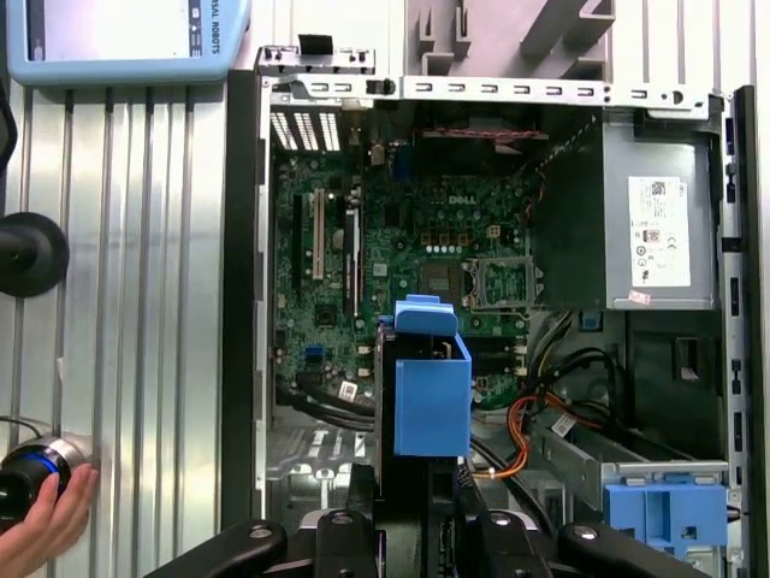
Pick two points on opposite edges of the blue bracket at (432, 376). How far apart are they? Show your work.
True span ≈ 1.9 cm
Edges: (396, 376), (471, 376)
Span in the image = 471 - 396 = 75 px
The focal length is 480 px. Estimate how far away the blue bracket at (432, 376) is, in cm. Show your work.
Depth = focal length × true span / span in the image = 480 × 1.9 / 75 = 12.2 cm
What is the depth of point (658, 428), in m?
0.418
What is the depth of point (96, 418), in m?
0.461
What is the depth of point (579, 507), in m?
0.355
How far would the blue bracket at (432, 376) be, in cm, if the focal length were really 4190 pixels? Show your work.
Depth = focal length × true span / span in the image = 4190 × 1.9 / 75 = 106.1 cm
